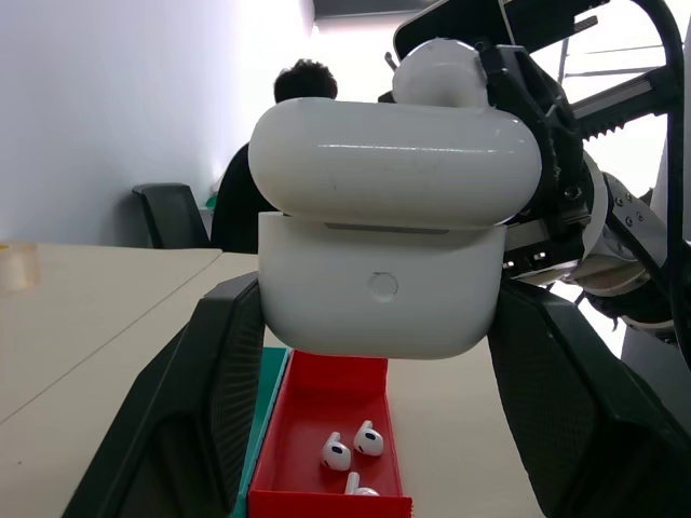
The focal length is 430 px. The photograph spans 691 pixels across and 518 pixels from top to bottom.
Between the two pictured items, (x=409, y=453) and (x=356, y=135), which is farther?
(x=409, y=453)

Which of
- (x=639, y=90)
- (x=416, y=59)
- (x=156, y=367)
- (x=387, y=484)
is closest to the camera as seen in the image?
(x=156, y=367)

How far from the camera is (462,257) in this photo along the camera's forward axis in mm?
82

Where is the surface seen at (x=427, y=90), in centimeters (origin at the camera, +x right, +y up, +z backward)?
(2.0, 4.2, -10.4)

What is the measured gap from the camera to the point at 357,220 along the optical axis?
3.08 inches

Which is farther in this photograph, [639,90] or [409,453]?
[409,453]

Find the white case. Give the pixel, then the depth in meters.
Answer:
[384,269], 0.083 meters

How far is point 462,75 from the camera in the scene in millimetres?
101

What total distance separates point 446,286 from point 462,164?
0.024 metres

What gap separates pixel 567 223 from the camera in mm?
130

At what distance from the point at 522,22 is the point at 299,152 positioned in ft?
0.412

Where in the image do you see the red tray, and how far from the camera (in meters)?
[324,452], 0.245 meters

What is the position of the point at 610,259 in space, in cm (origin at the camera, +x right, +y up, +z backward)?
(13.7, 0.1, -21.7)

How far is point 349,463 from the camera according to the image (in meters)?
0.245

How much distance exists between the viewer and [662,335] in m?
0.248

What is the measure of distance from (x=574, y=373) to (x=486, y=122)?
43 mm

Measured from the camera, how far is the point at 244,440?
3.00 inches

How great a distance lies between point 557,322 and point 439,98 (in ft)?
0.201

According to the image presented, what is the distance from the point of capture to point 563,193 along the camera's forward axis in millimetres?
123
